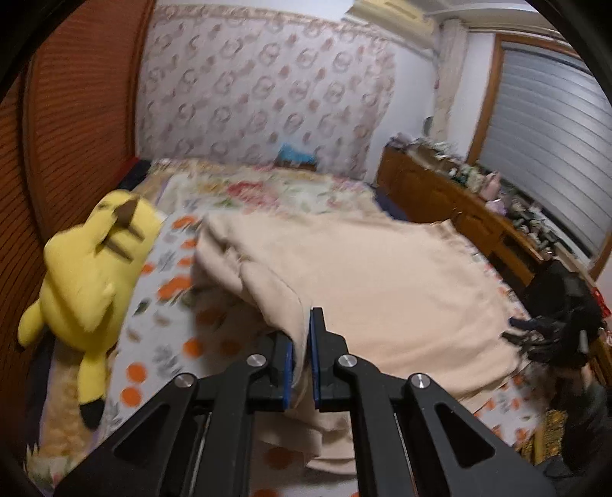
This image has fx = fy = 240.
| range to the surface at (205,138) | 170.7 centimeters |
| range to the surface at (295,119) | 180.5 centimeters |
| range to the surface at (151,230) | 46.0 centimeters |
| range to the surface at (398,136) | 191.9 centimeters |
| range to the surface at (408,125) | 200.0 centimeters |
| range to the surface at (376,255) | 35.4 centimeters |
